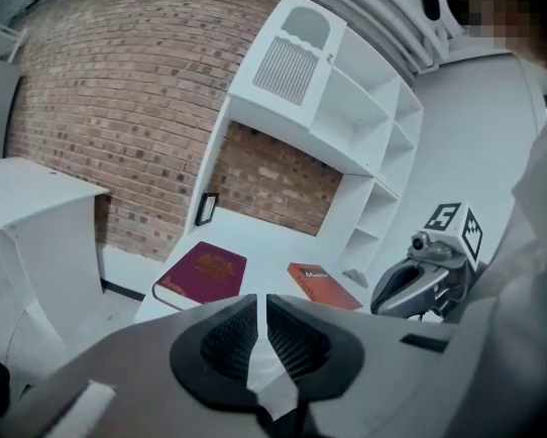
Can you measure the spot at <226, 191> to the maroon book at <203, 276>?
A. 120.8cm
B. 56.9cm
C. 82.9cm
B

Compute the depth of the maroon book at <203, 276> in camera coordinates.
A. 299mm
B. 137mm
A

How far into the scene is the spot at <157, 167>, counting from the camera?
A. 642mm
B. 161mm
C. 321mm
A

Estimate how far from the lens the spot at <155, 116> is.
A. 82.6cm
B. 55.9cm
B

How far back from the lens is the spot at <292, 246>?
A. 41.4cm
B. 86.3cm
B

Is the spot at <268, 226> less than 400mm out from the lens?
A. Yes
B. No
B

